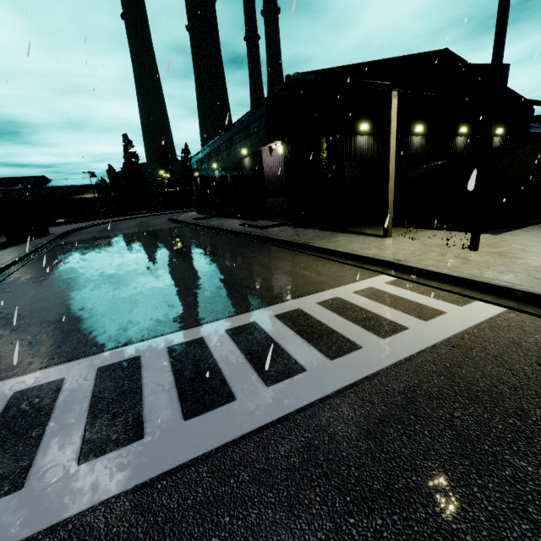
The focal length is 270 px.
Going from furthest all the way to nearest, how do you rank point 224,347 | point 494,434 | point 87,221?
1. point 87,221
2. point 224,347
3. point 494,434

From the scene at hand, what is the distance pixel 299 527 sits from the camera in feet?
6.72

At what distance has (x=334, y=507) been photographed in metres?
2.15

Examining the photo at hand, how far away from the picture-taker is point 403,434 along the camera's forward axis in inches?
107

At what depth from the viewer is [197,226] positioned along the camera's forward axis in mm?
24906

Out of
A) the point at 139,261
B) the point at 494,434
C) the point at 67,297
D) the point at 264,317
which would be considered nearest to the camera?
the point at 494,434

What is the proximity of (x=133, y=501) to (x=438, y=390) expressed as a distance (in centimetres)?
337

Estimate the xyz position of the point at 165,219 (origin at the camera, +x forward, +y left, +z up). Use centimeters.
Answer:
(3962, 1542, 749)

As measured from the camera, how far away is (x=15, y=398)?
3.77m

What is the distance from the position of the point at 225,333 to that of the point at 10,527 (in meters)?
3.24

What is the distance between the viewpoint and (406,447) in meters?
2.59

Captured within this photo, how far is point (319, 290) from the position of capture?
674 cm

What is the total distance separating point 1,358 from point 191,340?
11.1 ft

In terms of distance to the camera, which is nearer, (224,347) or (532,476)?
(532,476)

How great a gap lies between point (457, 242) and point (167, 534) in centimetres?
1062

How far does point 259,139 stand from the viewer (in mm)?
19391

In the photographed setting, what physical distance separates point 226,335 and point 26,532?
3.17 meters

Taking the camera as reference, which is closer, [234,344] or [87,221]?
[234,344]

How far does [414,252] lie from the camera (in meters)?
8.46

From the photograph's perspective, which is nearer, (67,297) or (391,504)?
(391,504)

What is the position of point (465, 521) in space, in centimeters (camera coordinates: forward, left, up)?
(200, -144, -185)

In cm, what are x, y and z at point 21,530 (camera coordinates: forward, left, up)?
(219, 201, -210)

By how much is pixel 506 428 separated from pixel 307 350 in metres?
2.40
